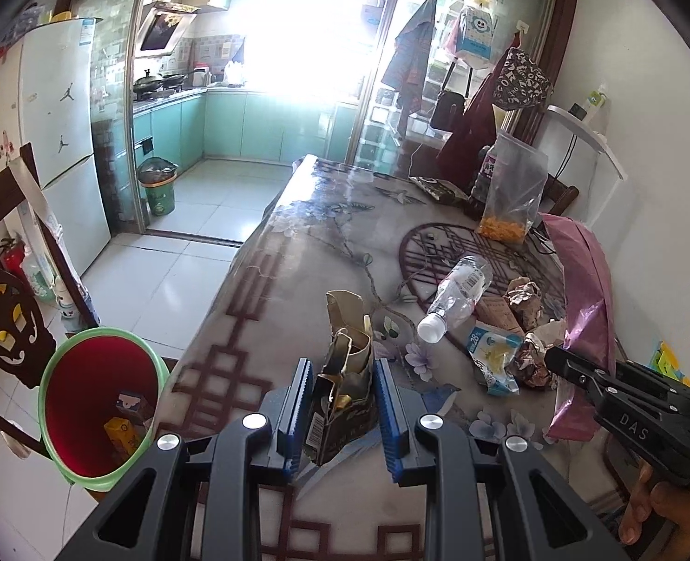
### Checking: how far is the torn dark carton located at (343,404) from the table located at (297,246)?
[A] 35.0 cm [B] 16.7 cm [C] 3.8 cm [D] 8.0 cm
[A]

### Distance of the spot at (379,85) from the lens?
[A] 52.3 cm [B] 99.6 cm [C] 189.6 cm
[B]

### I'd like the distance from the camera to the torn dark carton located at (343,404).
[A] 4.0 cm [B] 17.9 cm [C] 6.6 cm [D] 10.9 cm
[D]

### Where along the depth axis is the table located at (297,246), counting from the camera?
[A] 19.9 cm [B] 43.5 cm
[B]

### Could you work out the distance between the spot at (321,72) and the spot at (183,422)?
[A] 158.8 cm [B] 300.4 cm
[B]

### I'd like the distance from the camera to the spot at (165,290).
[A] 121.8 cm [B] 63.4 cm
[A]

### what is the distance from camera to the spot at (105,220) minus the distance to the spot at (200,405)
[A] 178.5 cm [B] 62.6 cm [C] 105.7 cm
[C]

